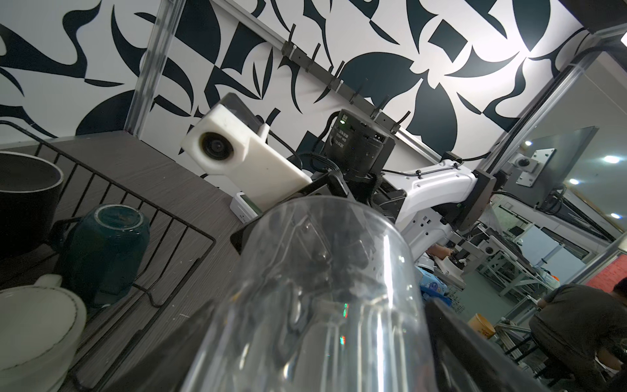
**Question:** Is the upturned teal mug near x=108, y=244 less than 10 centimetres away from where the picture was taken? Answer yes or no.
**Answer:** no

**Question:** Is the point at x=495, y=142 less than 100 centimetres away from where the picture was taken? Answer yes or no.
**Answer:** yes

**Question:** Is the point at x=145, y=94 less than 100 centimetres away from where the picture was taken? Answer yes or no.
**Answer:** yes

